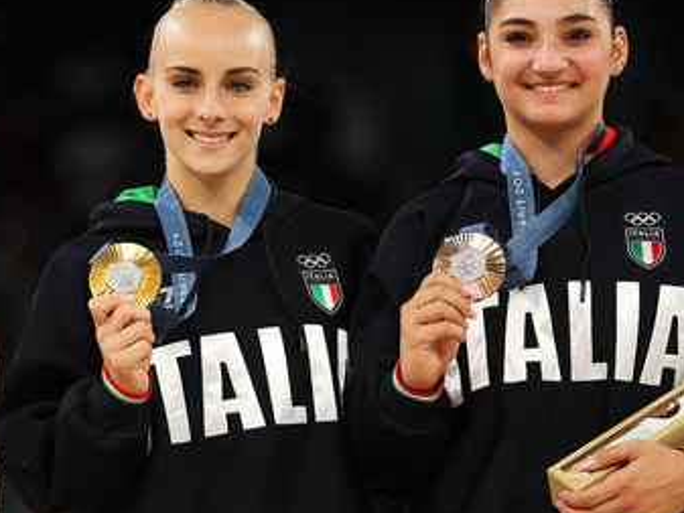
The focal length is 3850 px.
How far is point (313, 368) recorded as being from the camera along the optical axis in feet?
22.0

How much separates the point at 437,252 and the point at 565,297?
0.24m

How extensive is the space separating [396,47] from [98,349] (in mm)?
14188

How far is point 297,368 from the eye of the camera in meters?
6.69

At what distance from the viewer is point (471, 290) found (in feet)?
20.8

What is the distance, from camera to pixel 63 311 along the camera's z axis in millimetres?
6782

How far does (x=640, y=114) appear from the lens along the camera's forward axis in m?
19.7

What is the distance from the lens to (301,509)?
21.6 ft

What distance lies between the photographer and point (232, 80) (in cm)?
686

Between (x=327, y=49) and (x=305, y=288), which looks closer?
(x=305, y=288)

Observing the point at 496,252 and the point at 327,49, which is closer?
the point at 496,252

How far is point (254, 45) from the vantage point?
22.6 ft

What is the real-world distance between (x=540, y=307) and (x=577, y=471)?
465mm

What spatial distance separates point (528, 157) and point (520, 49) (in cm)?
24

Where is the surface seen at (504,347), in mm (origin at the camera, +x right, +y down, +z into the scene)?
(278, 157, 6613)

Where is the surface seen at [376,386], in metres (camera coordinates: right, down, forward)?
(0.06, 0.22, 6.52)

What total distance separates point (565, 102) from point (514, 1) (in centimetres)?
21

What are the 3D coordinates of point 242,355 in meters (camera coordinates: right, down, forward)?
(-0.17, 0.17, 6.68)

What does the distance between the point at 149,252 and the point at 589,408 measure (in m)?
0.79

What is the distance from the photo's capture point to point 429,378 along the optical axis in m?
6.35

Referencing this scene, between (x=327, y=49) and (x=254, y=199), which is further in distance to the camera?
(x=327, y=49)
